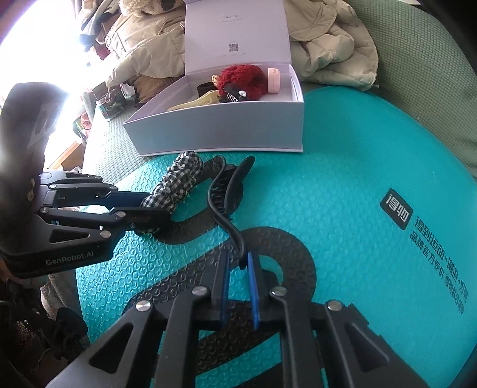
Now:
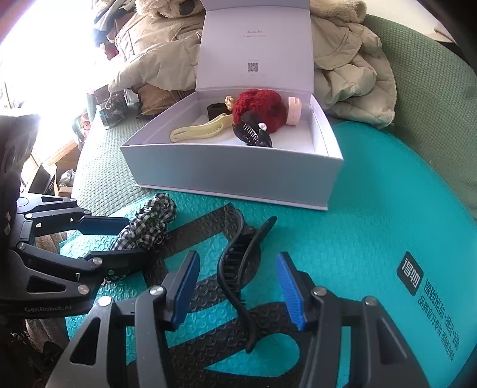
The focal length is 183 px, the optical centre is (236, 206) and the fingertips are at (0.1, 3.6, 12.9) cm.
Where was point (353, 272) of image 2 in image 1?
[331, 202]
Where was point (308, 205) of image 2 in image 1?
[284, 148]
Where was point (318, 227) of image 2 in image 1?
[294, 166]
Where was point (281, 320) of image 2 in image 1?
[262, 244]
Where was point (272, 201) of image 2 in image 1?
[253, 149]
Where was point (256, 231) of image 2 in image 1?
[236, 167]
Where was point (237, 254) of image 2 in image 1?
[222, 187]
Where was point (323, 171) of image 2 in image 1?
[288, 115]
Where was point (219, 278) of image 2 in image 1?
[210, 207]
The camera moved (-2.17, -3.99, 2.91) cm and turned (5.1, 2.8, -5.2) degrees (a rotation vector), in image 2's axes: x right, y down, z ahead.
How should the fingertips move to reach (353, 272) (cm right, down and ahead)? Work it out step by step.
In image 1: (331, 202)
Lens distortion: too large to triangulate
Depth by eye ~ 12.8 cm
Right of the camera ~ 10.2 cm
Down from the camera ~ 5.7 cm
Offset = (right, down, depth) - fingertips = (10.2, 5.7, 12.8) - (0.1, 3.6, 12.9) = (10.1, 2.1, -0.1) cm
Between the fingers? no
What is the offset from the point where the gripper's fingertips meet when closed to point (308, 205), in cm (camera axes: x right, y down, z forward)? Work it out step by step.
In image 1: (284, 148)
Lens distortion: too large to triangulate
Depth by eye ~ 17.0 cm
Right of the camera ~ 7.0 cm
Down from the camera ~ -0.1 cm
Offset = (right, down, depth) - fingertips = (7.0, -0.1, 17.0) - (0.1, 3.6, 12.9) = (6.9, -3.7, 4.1) cm
Between the fingers? no
